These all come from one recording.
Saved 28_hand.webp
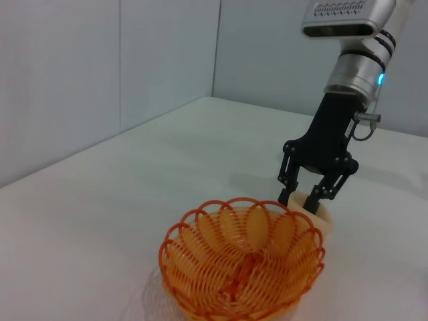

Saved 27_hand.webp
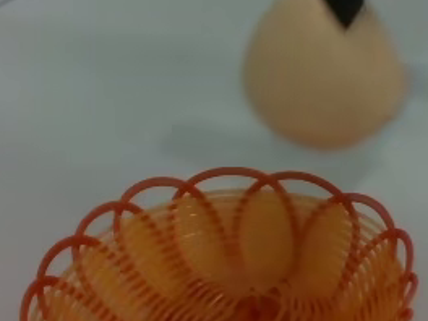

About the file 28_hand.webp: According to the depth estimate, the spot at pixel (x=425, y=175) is 640 mm from the camera.
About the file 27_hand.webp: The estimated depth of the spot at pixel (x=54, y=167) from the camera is 513 mm.
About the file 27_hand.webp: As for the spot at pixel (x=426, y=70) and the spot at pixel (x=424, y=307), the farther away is the spot at pixel (x=426, y=70).
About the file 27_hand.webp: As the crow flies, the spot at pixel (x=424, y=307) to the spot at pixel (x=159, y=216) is 117 mm.
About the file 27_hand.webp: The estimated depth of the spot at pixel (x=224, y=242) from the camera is 417 mm.
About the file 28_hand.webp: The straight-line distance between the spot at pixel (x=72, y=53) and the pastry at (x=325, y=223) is 375 mm.
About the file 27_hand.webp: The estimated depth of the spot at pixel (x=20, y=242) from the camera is 447 mm.
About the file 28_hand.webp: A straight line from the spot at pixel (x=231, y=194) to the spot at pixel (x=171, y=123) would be 284 mm long.
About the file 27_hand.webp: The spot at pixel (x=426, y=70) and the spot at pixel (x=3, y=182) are 310 mm apart.
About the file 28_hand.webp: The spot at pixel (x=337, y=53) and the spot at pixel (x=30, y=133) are 603 mm apart.
